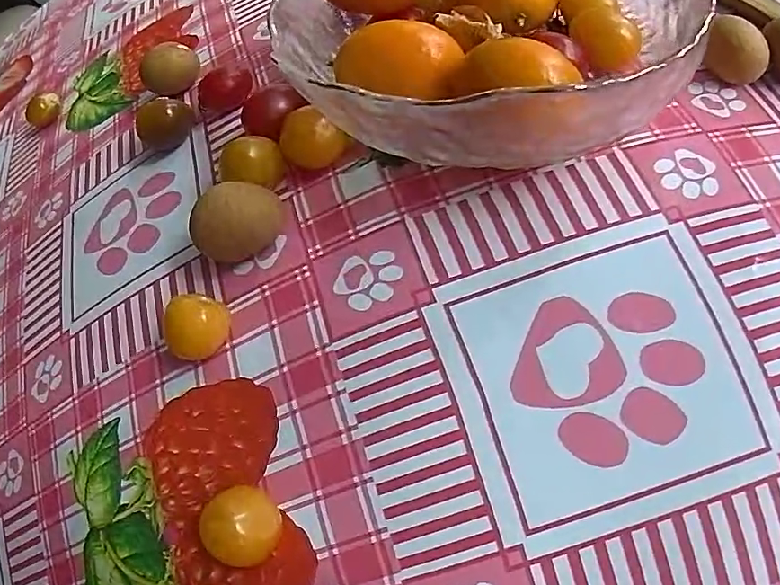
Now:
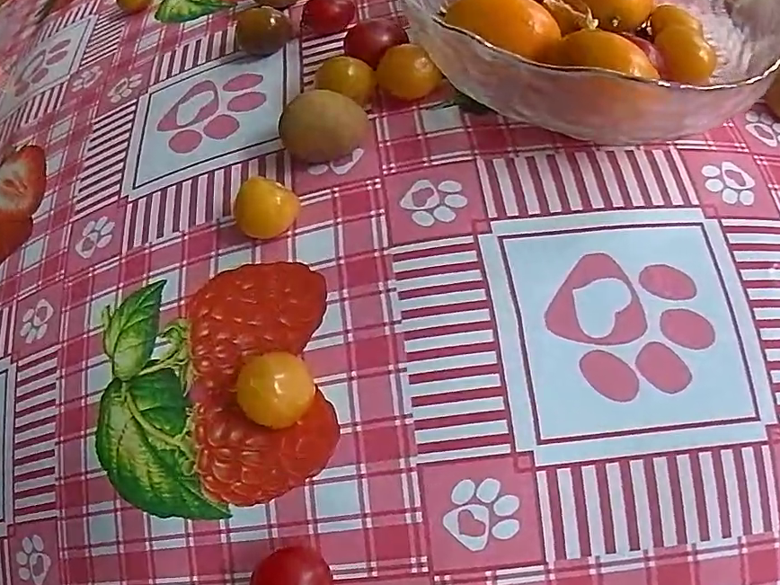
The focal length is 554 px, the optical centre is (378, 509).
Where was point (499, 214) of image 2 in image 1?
[440, 278]
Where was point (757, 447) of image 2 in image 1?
[773, 481]
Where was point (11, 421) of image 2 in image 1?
[8, 577]
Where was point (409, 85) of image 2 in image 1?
[314, 154]
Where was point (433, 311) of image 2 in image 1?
[389, 407]
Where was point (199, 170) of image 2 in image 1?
[129, 291]
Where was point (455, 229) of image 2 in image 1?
[395, 307]
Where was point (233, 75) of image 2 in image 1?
[146, 178]
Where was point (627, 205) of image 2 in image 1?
[579, 231]
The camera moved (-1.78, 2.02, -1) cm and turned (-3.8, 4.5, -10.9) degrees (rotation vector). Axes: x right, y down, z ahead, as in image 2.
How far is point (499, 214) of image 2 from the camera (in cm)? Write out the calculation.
Match in image 1: (440, 278)
Lens distortion: too large to triangulate
Estimated depth ≈ 14.5 cm
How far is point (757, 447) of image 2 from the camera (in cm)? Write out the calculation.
Match in image 1: (773, 481)
Lens distortion: too large to triangulate
Estimated depth ≈ 12.5 cm
